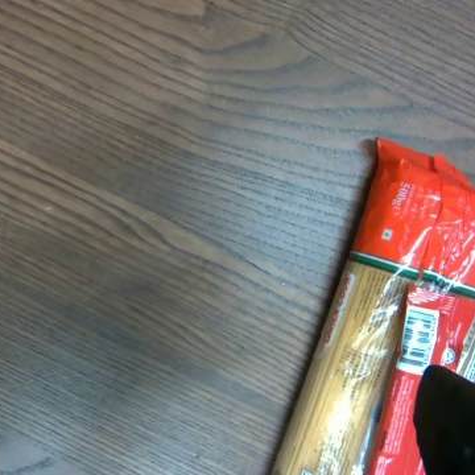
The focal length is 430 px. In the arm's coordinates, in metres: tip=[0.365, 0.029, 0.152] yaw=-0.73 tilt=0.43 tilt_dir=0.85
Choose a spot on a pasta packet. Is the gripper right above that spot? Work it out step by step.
Pasta packet: at (440, 232)
Spot straight below the gripper: (181, 290)
Gap right in the picture ~ 0.130 m
Gap up in the picture ~ 0.036 m
Picture right, in the arm's axes = (cos(yaw), sin(yaw)) = (cos(-0.73), sin(-0.73)) = (0.745, -0.667)
Picture up, in the arm's axes = (-sin(yaw), cos(yaw)) = (0.667, 0.745)
Move = gap right * picture right + gap up * picture up = 0.130 * (0.745, -0.667) + 0.036 * (0.667, 0.745) = (0.121, -0.060) m
Target = tip + move = (0.365, 0.029) + (0.121, -0.060) = (0.486, -0.031) m
Length of the move = sqrt(0.121**2 + (-0.060)**2) = 0.135 m
Lined up (within 0.02 m)? 0.135 >= 0.02, so no
